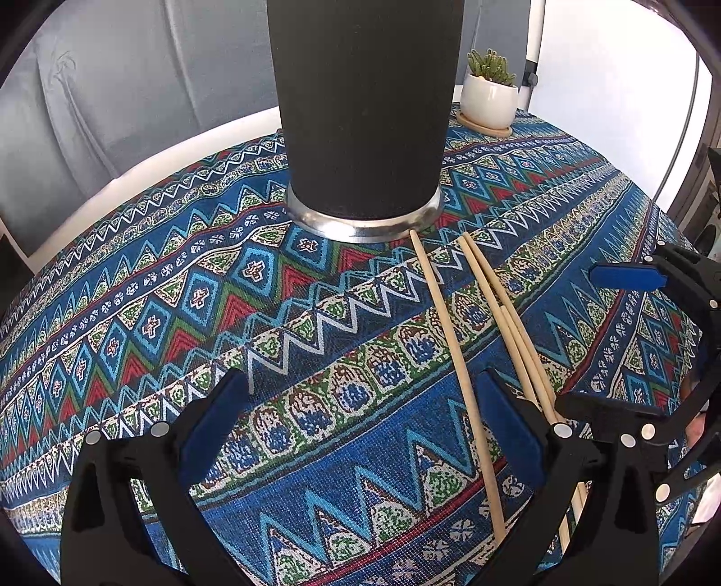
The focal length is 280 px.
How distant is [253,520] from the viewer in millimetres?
77

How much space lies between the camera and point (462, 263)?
0.504ft

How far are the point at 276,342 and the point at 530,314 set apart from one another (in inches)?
5.27

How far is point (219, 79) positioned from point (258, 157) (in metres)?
0.18

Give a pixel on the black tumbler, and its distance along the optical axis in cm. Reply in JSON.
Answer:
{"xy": [363, 117], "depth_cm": 11.2}

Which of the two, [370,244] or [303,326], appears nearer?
[303,326]

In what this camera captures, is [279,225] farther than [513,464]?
Yes

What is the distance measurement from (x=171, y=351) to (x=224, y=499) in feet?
0.26

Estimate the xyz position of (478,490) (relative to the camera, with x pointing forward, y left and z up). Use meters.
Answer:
(0.085, -0.049, -0.080)

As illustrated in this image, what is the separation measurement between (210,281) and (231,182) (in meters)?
0.11

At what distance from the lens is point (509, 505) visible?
0.256ft

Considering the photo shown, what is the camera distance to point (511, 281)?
0.15m

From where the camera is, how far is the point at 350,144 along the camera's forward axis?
124 millimetres

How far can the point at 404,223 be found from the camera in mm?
165

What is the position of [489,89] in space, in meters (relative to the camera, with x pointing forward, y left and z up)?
(0.244, -0.160, 0.250)

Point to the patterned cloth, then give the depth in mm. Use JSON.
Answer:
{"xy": [225, 316], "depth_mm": 133}

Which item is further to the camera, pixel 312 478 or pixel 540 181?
pixel 540 181

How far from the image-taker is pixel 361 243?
164 millimetres

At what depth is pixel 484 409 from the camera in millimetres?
97
